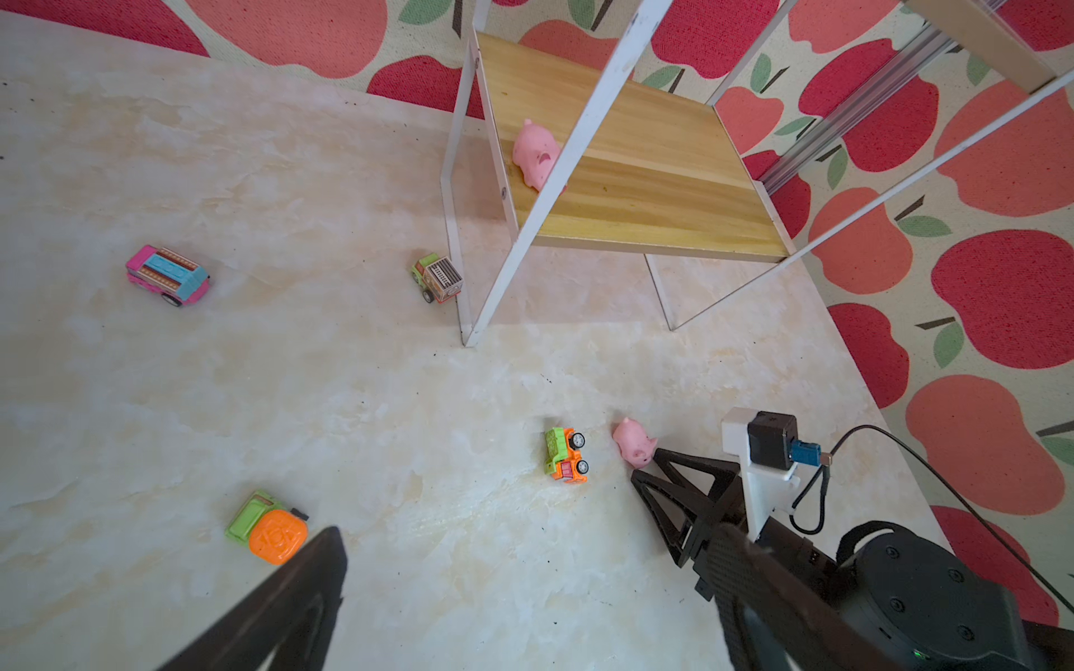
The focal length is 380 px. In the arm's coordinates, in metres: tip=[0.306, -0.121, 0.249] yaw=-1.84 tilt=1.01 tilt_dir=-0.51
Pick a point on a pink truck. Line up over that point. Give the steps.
Pink truck: pixel (165, 273)
Spot straight below the gripper: (414, 547)
Offset right in the picture: about -0.200 m
Offset up in the picture: about 0.164 m
Picture right, in the arm's axes = (cos(yaw), sin(yaw)) = (cos(-1.84), sin(-1.84)) = (-0.266, -0.964)
Picture up, in the arm's axes = (-sin(yaw), cos(yaw)) = (0.964, -0.266)
Move = offset right * picture right + offset up * picture up = -0.200 * (-0.266, -0.964) + 0.164 * (0.964, -0.266) = (0.211, 0.149) m
Goal = tip + move = (0.306, -0.121) + (0.211, 0.149) = (0.517, 0.028) m
Length of the move = sqrt(0.211^2 + 0.149^2) = 0.258 m
Already lined up (within 0.02 m)? 0.258 >= 0.02, so no
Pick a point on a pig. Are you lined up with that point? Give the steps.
Pig: pixel (635, 443)
Spot straight below the gripper: (414, 547)
Offset right in the picture: about 0.209 m
Offset up in the picture: about 0.085 m
Picture right, in the arm's axes = (cos(yaw), sin(yaw)) = (cos(-1.84), sin(-1.84)) = (-0.266, -0.964)
Picture up, in the arm's axes = (-sin(yaw), cos(yaw)) = (0.964, -0.266)
Move = offset right * picture right + offset up * picture up = 0.209 * (-0.266, -0.964) + 0.085 * (0.964, -0.266) = (0.026, -0.224) m
Goal = tip + move = (0.306, -0.121) + (0.026, -0.224) = (0.332, -0.345) m
Length of the move = sqrt(0.026^2 + (-0.224)^2) = 0.226 m
Lined up (within 0.02 m)? 0.226 >= 0.02, so no
